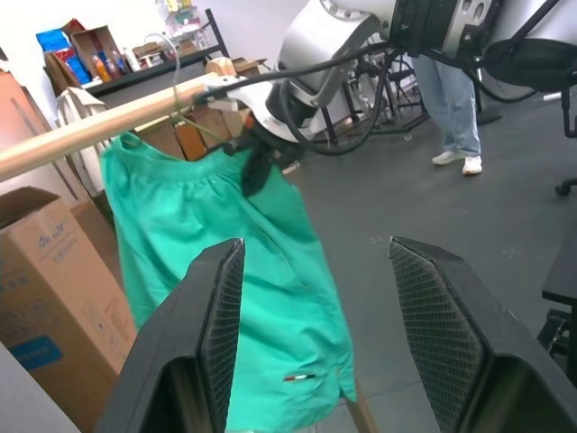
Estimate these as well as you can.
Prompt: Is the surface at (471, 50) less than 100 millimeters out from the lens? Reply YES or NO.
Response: NO

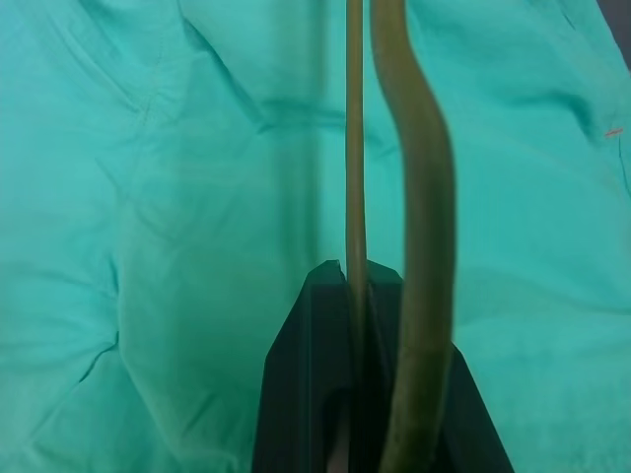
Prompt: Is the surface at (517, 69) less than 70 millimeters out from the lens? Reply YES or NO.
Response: NO

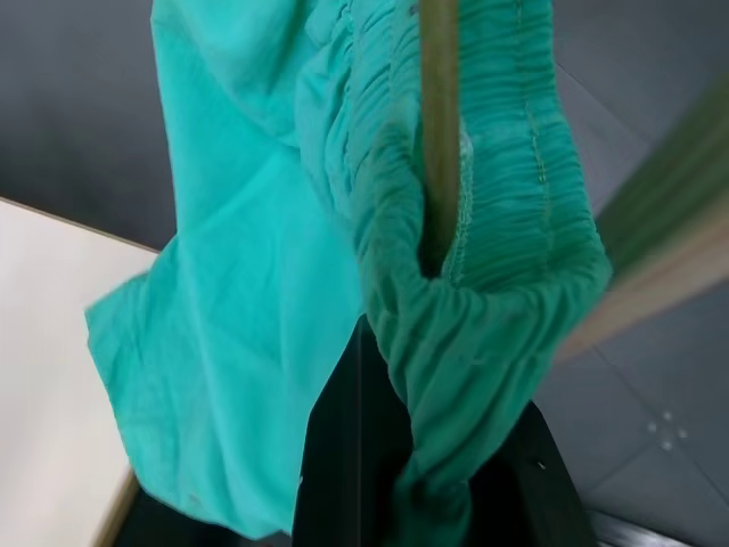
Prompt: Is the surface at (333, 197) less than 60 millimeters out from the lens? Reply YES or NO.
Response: NO

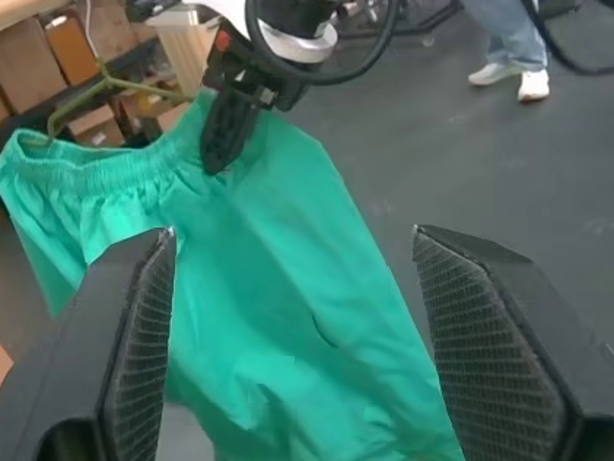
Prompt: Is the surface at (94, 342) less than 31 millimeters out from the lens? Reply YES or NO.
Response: NO

